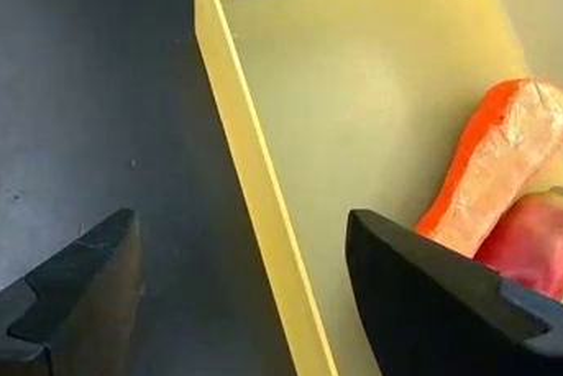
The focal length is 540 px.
<question>Could the gripper sweep through the whole right half of the photo and hit the carrot?
[A] no
[B] yes</question>
<answer>[B] yes</answer>
<question>If this image were rotated 180 degrees, which side of the red fruit seen at x=545, y=237 would the gripper be on, left or right?
[A] left
[B] right</question>
<answer>[B] right</answer>
<question>Scanning the photo bottom row first and moving up, which gets encountered later, the red fruit seen at x=545, y=237 or the carrot?
[A] the carrot
[B] the red fruit</question>
<answer>[A] the carrot</answer>
<question>Would a small leftward shift of the gripper, as seen by the wrist camera, take it toward or away from the carrot?
[A] toward
[B] away from</question>
<answer>[B] away from</answer>
<question>Pulling a blind down over this picture from the top, which disappears first: the carrot or the red fruit seen at x=545, y=237?
[A] the red fruit
[B] the carrot</question>
<answer>[B] the carrot</answer>
